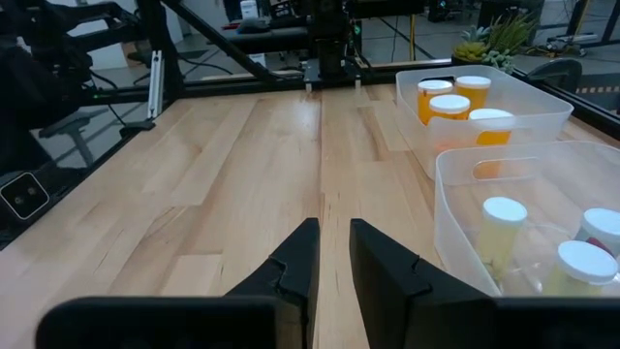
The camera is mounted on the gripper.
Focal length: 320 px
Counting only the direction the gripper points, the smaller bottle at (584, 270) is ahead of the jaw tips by 4.3 centimeters.
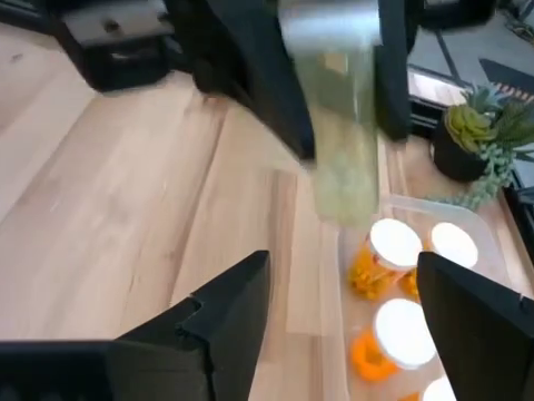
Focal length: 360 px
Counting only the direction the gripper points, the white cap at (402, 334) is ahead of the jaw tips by 9.8 centimeters.
